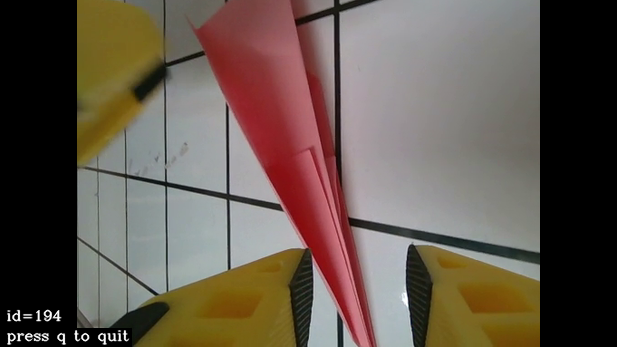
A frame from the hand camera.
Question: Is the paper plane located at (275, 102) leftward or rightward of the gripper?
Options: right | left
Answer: left

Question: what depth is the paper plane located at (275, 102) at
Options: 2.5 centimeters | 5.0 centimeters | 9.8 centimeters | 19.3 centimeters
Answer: 19.3 centimeters

